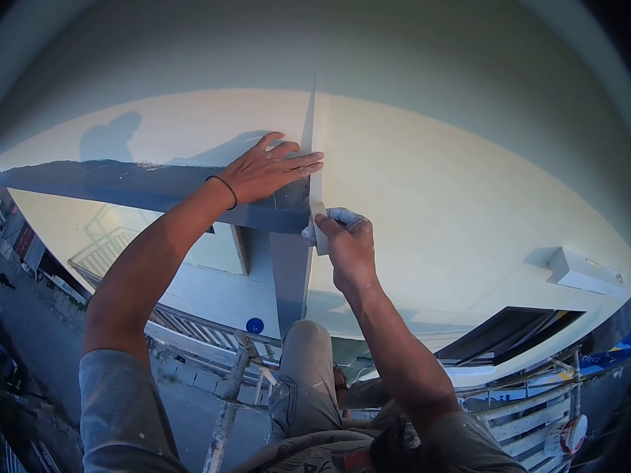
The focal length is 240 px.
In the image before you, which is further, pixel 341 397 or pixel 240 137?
pixel 341 397

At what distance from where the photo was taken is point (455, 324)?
0.95m

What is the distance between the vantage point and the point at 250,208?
0.44m

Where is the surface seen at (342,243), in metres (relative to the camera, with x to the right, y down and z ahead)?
(0.034, 0.009, 0.302)

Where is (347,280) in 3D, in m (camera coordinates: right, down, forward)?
(0.041, 0.057, 0.311)

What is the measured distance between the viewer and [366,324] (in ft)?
1.04

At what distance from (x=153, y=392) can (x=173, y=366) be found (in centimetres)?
829.5

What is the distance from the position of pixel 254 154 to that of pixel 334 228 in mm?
191

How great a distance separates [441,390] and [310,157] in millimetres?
455

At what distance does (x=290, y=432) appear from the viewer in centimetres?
41.5

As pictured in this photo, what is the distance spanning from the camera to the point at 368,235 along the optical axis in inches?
12.67

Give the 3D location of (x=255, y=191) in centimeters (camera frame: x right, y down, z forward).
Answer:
(-9.6, -7.3, 38.2)

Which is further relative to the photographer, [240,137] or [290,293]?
[290,293]

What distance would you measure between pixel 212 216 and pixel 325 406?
0.48 m

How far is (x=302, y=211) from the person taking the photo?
426mm

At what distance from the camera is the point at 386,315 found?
300 millimetres

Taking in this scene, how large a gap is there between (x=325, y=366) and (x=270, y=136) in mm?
506

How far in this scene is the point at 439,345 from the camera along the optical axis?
47.05 inches

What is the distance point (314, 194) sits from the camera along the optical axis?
1.410ft

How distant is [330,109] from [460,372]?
2.70m
